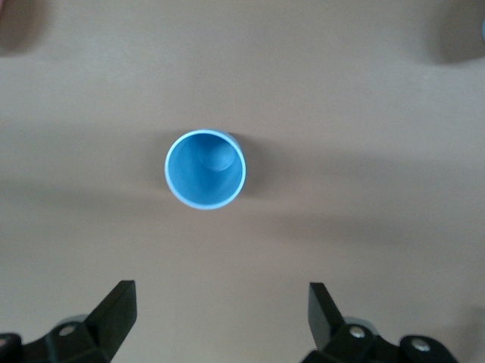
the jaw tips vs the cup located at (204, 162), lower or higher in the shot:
lower
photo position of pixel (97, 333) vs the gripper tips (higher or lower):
lower
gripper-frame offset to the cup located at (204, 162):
left by 3.9 cm / up by 6.1 cm / forward by 23.0 cm
